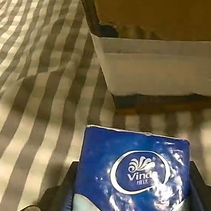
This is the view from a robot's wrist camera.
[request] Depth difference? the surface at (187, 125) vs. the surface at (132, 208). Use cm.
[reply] That's about 6.6 centimeters.
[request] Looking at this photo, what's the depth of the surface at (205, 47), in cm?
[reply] It's roughly 10.2 centimeters from the lens.
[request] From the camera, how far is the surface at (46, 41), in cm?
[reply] I'd say 21.5 centimeters.
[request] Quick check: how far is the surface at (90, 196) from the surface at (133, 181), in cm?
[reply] Roughly 1.9 centimeters.
